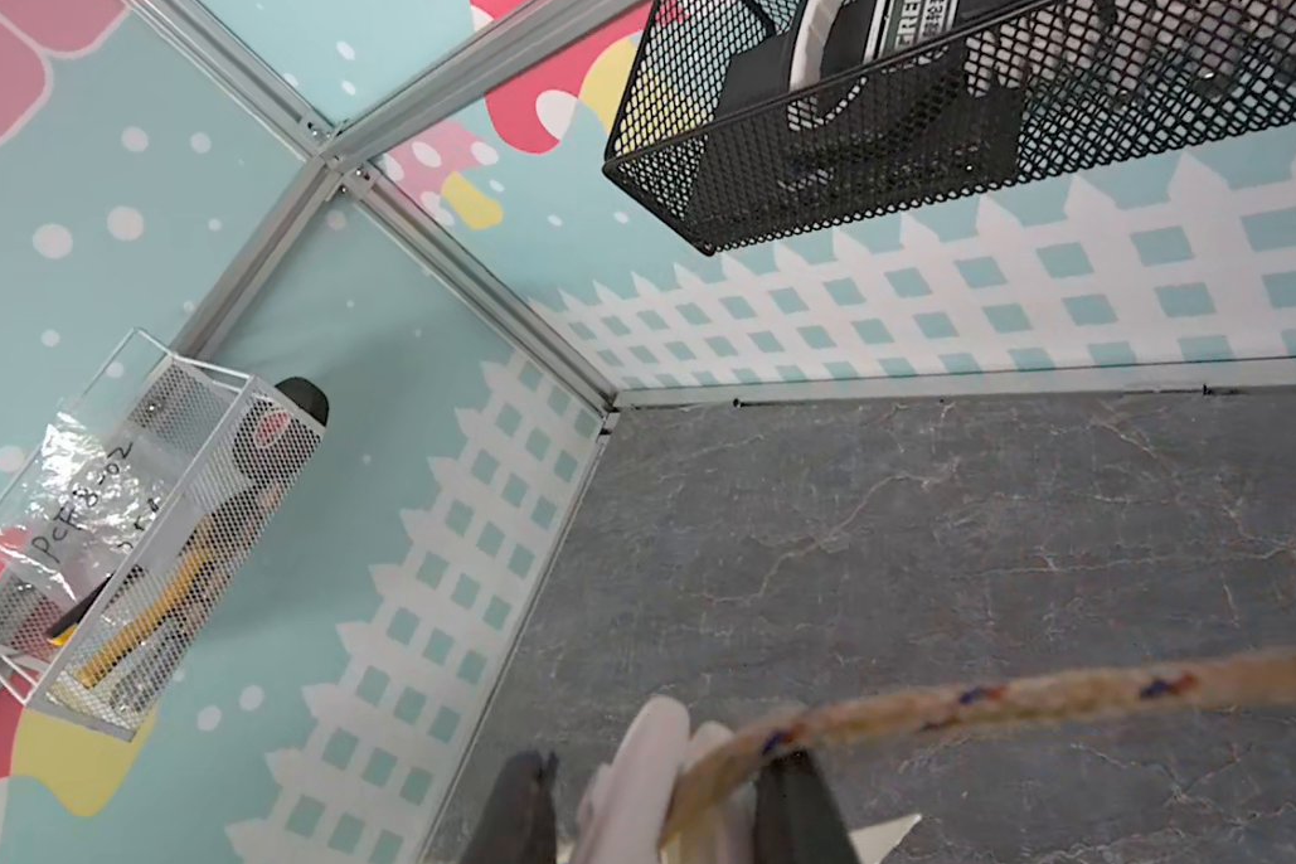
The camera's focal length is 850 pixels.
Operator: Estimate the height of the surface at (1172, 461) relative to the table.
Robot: 0mm
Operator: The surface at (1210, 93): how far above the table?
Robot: 335mm
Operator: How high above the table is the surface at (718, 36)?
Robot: 376mm
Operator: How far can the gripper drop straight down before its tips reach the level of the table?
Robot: 470mm
